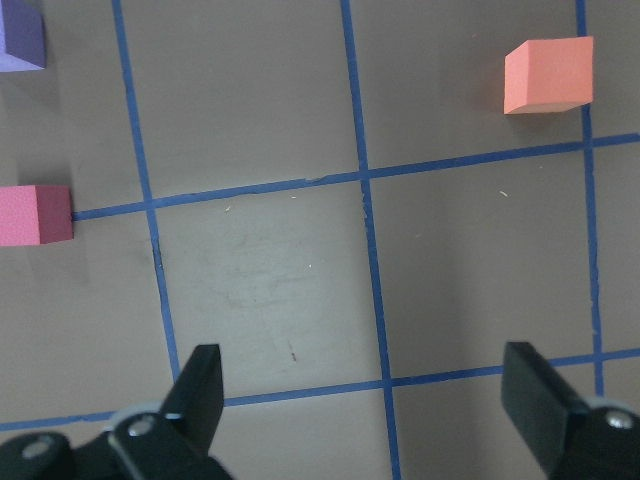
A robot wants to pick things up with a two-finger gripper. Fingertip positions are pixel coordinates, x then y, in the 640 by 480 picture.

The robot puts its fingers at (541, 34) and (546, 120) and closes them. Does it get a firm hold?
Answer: Yes

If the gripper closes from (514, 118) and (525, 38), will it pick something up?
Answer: Yes

